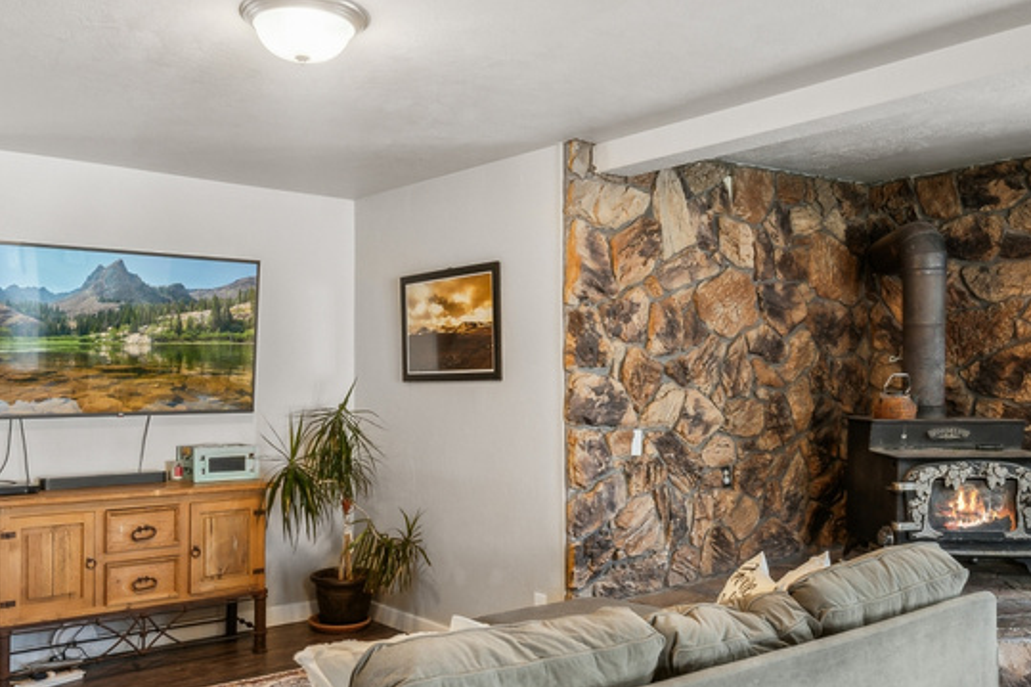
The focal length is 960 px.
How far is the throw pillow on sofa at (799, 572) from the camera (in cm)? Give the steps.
Endpoints: (774, 588), (830, 556)
Actual span ≈ 18.6 cm
Span in pixels = √((830 − 774)² + (588 − 556)²) = 64 px
Distance from the camera = focal length × actual span / span in pixels = 960 × 18.6 / 64 = 279.0 cm
